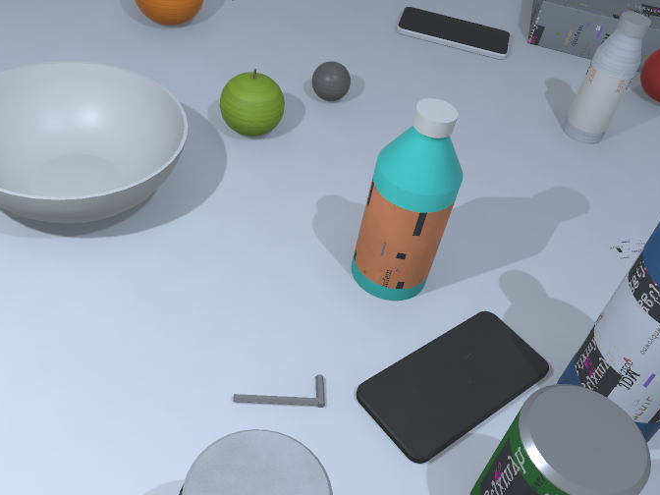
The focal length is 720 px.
<question>How far is the ball at (331, 81) from where the picture was taken? Use cm.</question>
<answer>Approx. 76.7 cm.</answer>
<question>Report the depth value at the spot at (316, 297). Use cm.</question>
<answer>Approx. 58.9 cm.</answer>
<question>If I drew a straight line from the bowl at (65, 139) to the bottle at (409, 205), how long would it be? Use cm.</question>
<answer>Approx. 34.5 cm.</answer>
<question>Q: distance between the ball at (331, 81) and the spot at (571, 36)? Use cm.</question>
<answer>Approx. 37.7 cm.</answer>
<question>How far is the spot at (193, 347) located from the spot at (467, 398)? Use cm.</question>
<answer>Approx. 20.7 cm.</answer>
<question>I want to know how far the bowl at (65, 139) is from the camera. Use cm.</question>
<answer>Approx. 67.0 cm.</answer>
